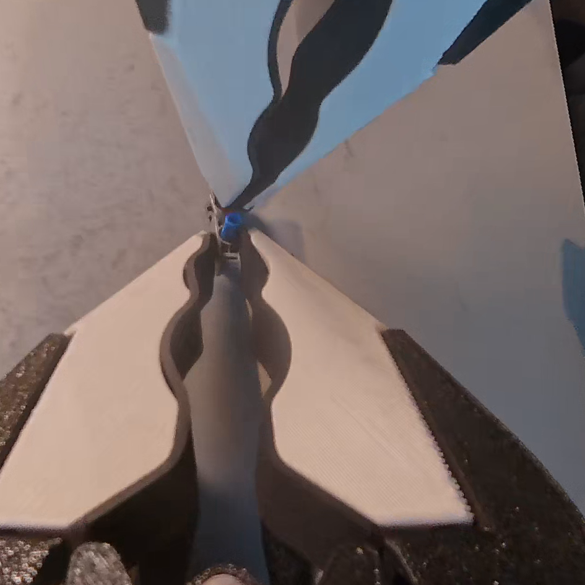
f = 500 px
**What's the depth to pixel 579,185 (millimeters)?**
It's about 225 mm away.

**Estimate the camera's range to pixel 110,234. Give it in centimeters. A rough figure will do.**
15 cm or so.

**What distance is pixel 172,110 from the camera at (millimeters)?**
It's 173 mm away.

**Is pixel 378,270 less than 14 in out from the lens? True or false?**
True

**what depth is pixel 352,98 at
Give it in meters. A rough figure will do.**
The depth is 0.11 m.

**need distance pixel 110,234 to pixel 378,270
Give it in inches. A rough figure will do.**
Looks like 4 in.

